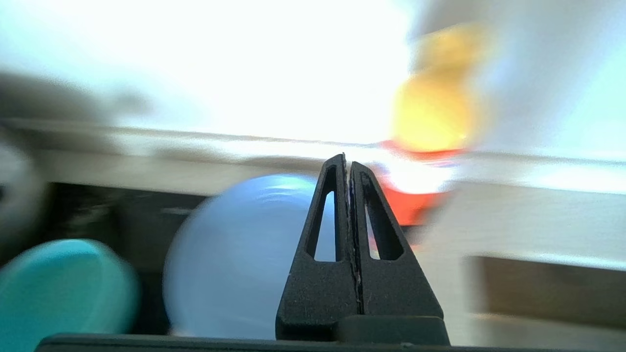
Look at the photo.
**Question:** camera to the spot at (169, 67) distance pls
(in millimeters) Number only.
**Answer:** 338

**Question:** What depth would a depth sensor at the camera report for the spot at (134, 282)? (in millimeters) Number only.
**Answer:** 335

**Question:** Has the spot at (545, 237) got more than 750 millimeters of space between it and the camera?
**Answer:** no

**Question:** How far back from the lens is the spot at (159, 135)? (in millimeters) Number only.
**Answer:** 422

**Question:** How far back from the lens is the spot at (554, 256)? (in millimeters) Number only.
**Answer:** 333

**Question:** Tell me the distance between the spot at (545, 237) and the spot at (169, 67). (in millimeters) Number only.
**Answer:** 441

